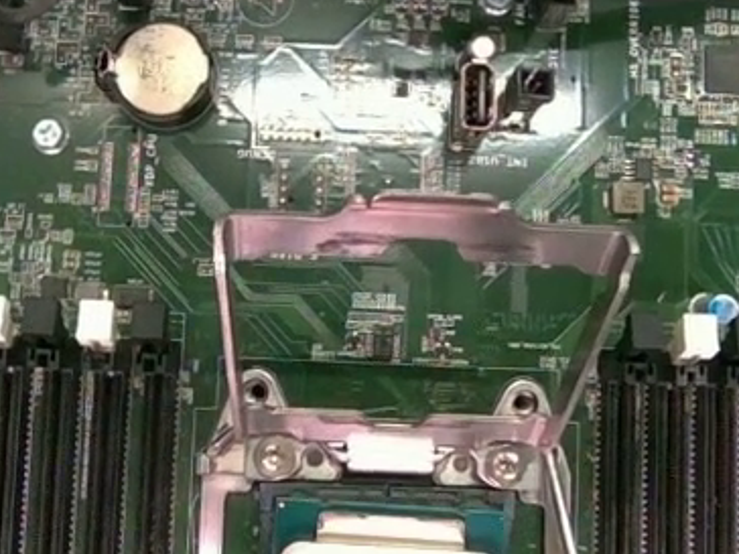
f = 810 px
the surface at (737, 471) distance from viewpoint (centimeters) ... 16.5
the surface at (242, 1) depth estimate (centimeters) ... 17.5
depth at the surface at (224, 51) (centimeters) ... 17.4
depth of the surface at (498, 122) (centimeters) ... 17.6
the surface at (577, 291) camera distance (centimeters) ... 17.2
viewer distance to the surface at (281, 457) (centimeters) ... 16.0
measured distance the surface at (224, 51) to the surface at (281, 457) (centimeters) ... 8.7
